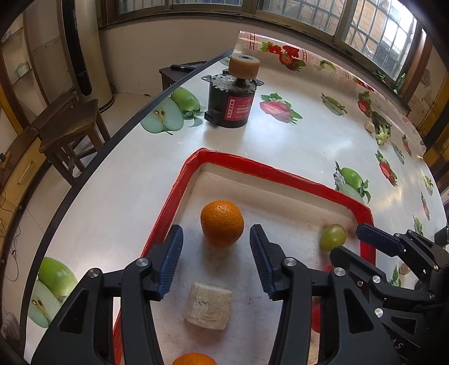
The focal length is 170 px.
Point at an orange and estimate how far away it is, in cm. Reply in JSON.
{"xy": [222, 223], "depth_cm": 11.2}
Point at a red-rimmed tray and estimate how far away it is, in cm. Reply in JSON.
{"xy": [269, 171], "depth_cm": 14.8}
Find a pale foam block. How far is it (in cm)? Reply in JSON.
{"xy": [208, 309], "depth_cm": 8.8}
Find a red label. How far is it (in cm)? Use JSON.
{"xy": [233, 104], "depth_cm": 18.4}
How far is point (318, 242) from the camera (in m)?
0.14
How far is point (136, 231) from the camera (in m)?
0.13
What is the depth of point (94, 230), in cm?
12.1
